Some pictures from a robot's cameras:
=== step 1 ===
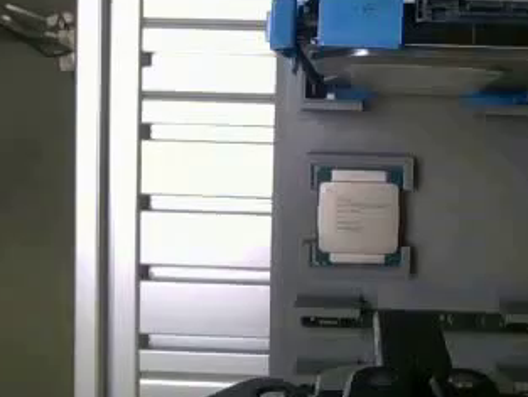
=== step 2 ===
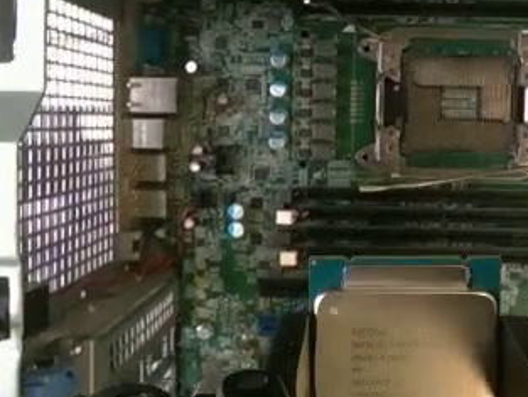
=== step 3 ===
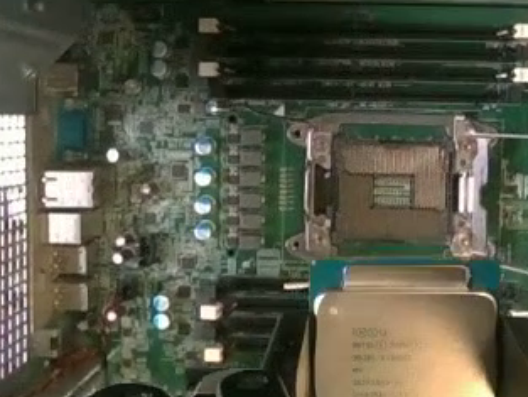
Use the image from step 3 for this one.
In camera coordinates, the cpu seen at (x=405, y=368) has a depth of 14 centimeters.
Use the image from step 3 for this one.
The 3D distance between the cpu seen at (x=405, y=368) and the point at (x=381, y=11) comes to 22 centimeters.
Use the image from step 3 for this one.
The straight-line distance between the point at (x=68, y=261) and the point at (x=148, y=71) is 10 centimeters.
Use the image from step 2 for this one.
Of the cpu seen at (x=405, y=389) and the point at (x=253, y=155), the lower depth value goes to the cpu seen at (x=405, y=389).
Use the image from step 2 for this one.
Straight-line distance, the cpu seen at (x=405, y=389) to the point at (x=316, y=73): 22 centimeters.
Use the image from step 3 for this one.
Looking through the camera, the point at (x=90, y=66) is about 34 centimeters away.
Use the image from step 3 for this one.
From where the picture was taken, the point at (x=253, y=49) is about 32 centimeters away.
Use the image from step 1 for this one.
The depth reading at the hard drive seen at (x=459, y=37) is 20 centimeters.
